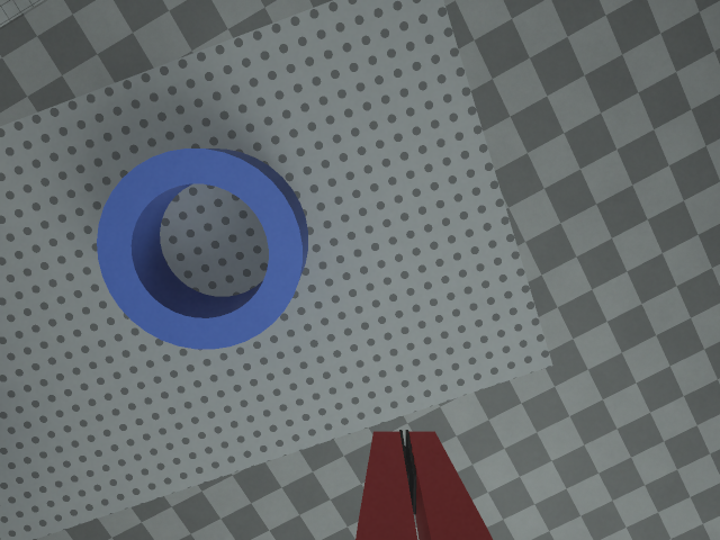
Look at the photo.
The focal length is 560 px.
Prompt: Please report the distance between the lens and the surface at (101, 497). Measure in centimeters. No need to be exact.
Response: 40

Prompt: Let me check the distance from the surface at (101, 497) to the surface at (505, 320). Measure in centimeters. No need to be exact.
Response: 31

Prompt: Let me know the depth of the surface at (431, 133). Measure in centimeters. No need to be exact.
Response: 35

Prompt: Camera distance of the surface at (505, 320)? Measure in centimeters. No need to be exact.
Response: 37

Prompt: Tell me the distance from the viewpoint to the surface at (252, 262). Measure in centimeters. No need to be exact.
Response: 36

Prompt: Guess how far the surface at (709, 214) is from the lens. Measure in centimeters. No need to be exact.
Response: 36

